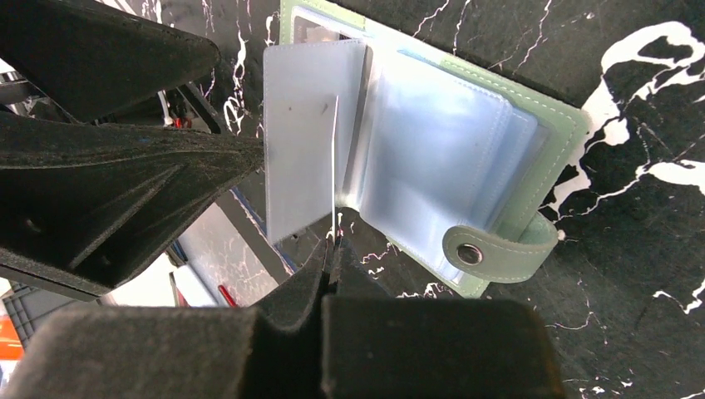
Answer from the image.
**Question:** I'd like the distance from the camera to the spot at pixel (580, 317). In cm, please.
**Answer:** 14.5 cm.

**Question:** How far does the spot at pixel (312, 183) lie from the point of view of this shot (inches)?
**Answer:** 7.0 in.

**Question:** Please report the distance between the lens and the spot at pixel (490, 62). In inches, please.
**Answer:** 5.2 in.

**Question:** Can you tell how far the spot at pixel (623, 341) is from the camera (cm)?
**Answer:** 13.6 cm.

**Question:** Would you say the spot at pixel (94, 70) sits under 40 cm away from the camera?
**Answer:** Yes.

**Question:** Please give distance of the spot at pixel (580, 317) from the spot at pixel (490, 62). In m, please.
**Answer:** 0.107 m.

